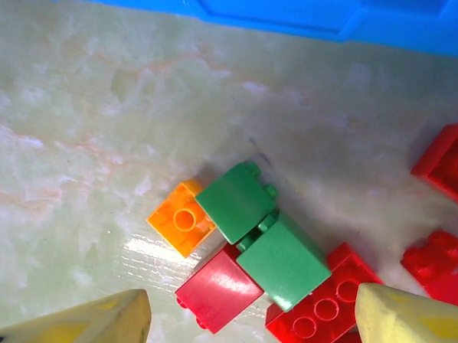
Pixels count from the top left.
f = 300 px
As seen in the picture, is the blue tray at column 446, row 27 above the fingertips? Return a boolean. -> True.
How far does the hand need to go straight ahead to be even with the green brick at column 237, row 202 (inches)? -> 2.6 in.
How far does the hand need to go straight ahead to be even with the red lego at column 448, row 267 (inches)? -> 1.7 in.
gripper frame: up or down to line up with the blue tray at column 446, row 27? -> Up.
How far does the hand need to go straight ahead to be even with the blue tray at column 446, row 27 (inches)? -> 2.2 in.
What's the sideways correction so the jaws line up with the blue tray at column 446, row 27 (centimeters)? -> 7.4 cm right.
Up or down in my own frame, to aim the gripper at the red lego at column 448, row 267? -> Down.
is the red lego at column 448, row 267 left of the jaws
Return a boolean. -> False
